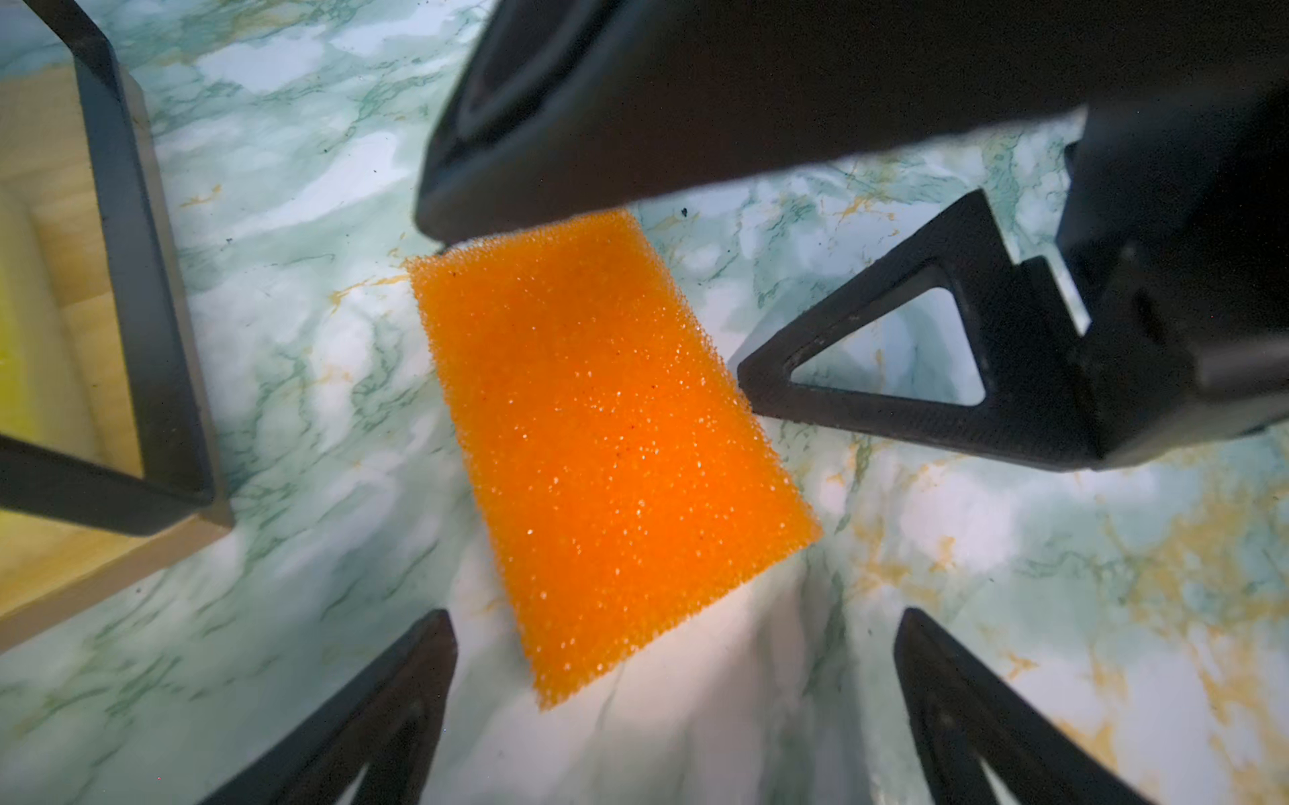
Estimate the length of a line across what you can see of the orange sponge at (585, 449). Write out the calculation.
Physical size ~ 6.8 cm
Edges: (473, 485), (743, 400)
Size in the image = sqrt((743 - 473)**2 + (485 - 400)**2) = 283 px
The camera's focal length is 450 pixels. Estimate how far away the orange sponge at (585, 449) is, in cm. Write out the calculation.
Depth = focal length * physical size / size in the image = 450 * 6.8 / 283 = 10.8 cm
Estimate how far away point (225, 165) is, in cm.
16.9
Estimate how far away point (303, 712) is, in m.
0.10
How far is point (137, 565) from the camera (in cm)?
10.3
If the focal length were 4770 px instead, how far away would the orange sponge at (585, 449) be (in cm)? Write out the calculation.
Depth = focal length * physical size / size in the image = 4770 * 6.8 / 283 = 114.6 cm
